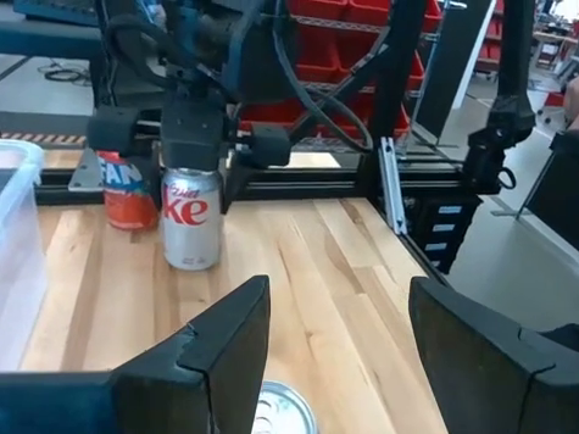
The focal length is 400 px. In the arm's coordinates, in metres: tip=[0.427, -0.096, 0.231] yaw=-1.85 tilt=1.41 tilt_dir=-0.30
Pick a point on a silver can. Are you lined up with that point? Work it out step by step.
Silver can: at (193, 223)
Spot straight below the gripper: below the image
Offset right in the image ≈ -0.110 m
Offset up in the image ≈ 0.278 m
Image right, in the arm's axes = (cos(yaw), sin(yaw)) = (cos(-1.85), sin(-1.85)) = (-0.276, -0.961)
Image up, in the arm's axes = (-sin(yaw), cos(yaw)) = (0.961, -0.276)
Move = offset right · image right + offset up · image up = -0.110 · (-0.276, -0.961) + 0.278 · (0.961, -0.276) = (0.298, 0.029) m
Goal = tip + move = (0.427, -0.096) + (0.298, 0.029) = (0.725, -0.067) m
Distance to move = √(0.298² + 0.029²) = 0.299 m
Lined up (within 0.02 m)? 0.299 ≥ 0.02, so no
